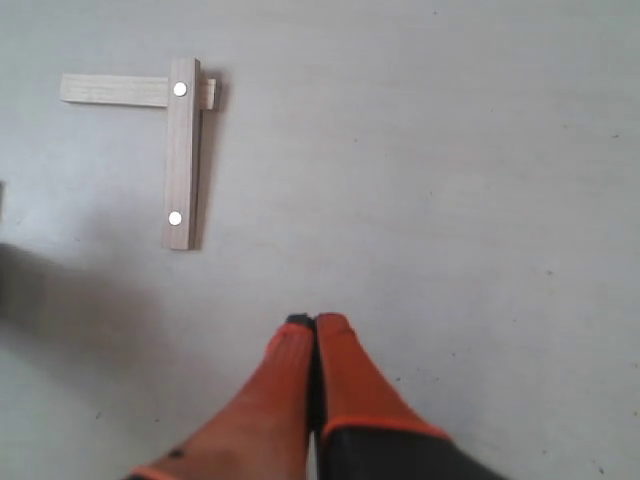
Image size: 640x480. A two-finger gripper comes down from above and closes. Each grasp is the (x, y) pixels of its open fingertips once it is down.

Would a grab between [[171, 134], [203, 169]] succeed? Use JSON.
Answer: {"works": false, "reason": "too_narrow"}

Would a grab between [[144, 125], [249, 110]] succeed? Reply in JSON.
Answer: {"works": true}

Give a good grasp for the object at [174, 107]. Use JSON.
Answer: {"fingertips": [[156, 155], [217, 157]]}

